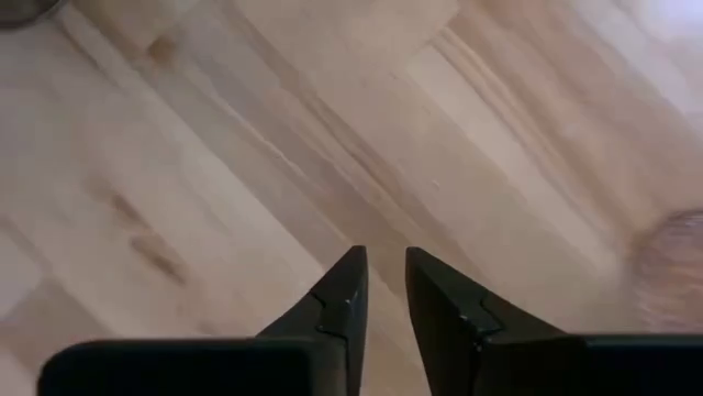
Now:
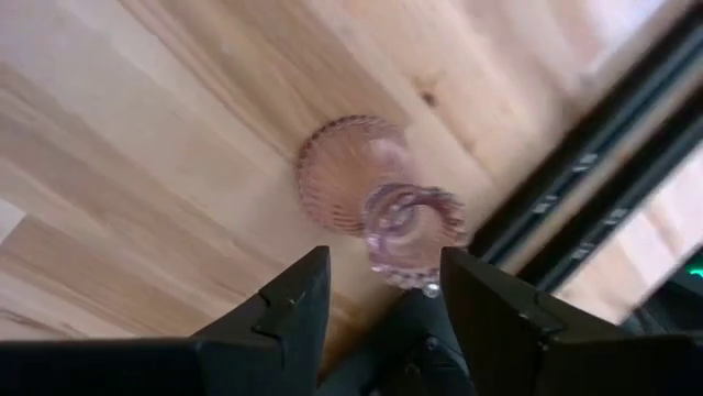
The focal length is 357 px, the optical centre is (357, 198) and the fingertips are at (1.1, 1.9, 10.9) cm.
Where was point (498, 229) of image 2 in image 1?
out of view
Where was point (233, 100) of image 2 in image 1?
[567, 187]
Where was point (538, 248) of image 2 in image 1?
out of view
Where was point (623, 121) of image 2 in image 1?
out of view
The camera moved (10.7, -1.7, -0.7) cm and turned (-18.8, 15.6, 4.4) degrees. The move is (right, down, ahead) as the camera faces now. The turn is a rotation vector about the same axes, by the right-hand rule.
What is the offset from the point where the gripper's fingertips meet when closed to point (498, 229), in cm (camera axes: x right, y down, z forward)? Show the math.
In image 1: out of view, so can't triangulate
Estimated depth ≈ 25.3 cm
Right of the camera = (x − centre x) × depth ÷ focal length = (498 − 357) × 25.3 ÷ 357 = 10.0 cm
Down from the camera = (y − centre y) × depth ÷ focal length = (229 − 198) × 25.3 ÷ 357 = 2.2 cm
Offset = (right, down, depth) − fingertips = (10.0, 2.2, 25.3) − (1.1, 1.9, 10.9) = (8.9, 0.3, 14.4) cm
Between the fingers? no
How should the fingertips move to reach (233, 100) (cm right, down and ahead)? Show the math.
In image 1: (567, 187)
Lens distortion: small
Without the rotation = (567, 187) rotated by (18.8, -15.6, -4.4) degrees = (455, 60)
Disparity in x = 455 − 233 = 222 px
Pixels from centre = 455 − 357 = 98 px
Depth = (focal length × move right − pixels from centre × move ahead) ÷ disparity = (357 × 10.7 − 98 × (-0.7)) ÷ 222 = (3819.9 − (-68.6)) ÷ 222 = 3888.5 ÷ 222 = 17.5 cm
Right of the camera = (x − centre x) × depth ÷ focal length = (233 − 357) × 17.5 ÷ 357 = -6.1 cm
Down from the camera = (y − centre y) × depth ÷ focal length = (100 − 198) × 17.5 ÷ 357 = -4.8 cm
Offset = (right, down, depth) − fingertips = (-6.1, -4.8, 17.5) − (1.1, 1.9, 10.9) = (-7.2, -6.7, 6.6) cm
Between the fingers? no
